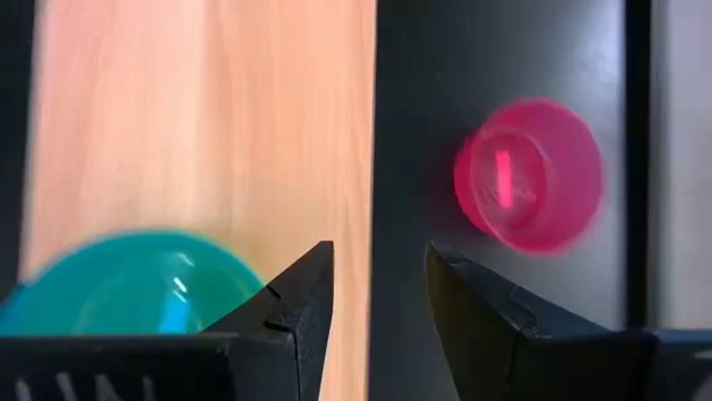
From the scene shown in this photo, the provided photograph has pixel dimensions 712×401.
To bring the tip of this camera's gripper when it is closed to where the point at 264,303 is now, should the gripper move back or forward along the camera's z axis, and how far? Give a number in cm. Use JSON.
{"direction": "back", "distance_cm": 4.0}

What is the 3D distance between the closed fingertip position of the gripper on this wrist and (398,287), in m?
0.191

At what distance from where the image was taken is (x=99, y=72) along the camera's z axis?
210mm

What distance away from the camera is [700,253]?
1.178 feet

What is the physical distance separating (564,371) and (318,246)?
0.067 m

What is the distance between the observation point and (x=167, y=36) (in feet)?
0.727

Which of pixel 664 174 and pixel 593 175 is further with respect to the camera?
pixel 664 174

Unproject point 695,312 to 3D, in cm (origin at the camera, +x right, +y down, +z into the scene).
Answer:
(33.9, 11.2, 35.5)

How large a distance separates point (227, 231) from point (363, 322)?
0.105 m

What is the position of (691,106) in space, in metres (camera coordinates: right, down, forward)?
(0.344, -0.094, 0.365)

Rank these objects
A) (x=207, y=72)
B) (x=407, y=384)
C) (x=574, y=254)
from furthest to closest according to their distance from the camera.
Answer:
(x=574, y=254) > (x=407, y=384) > (x=207, y=72)

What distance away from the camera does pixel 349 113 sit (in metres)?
0.244

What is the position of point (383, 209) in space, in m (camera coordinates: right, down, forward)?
(0.025, 0.009, 0.290)

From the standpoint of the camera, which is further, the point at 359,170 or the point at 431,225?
the point at 431,225

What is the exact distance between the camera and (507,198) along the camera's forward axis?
31.8cm

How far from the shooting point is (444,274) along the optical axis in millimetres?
88

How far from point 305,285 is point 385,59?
0.258 meters

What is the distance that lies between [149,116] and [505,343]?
22.5 centimetres

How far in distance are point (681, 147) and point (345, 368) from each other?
39.0cm

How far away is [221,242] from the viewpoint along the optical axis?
0.221m

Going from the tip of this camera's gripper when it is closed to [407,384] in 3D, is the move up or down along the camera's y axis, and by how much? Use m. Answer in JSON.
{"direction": "down", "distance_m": 0.130}

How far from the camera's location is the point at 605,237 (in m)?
0.340

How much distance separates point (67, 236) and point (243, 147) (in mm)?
109

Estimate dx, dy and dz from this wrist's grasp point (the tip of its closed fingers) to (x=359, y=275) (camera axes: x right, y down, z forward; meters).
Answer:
(-0.005, 0.032, 0.131)

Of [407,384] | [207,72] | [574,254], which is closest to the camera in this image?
[207,72]

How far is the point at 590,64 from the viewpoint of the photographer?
1.125 ft
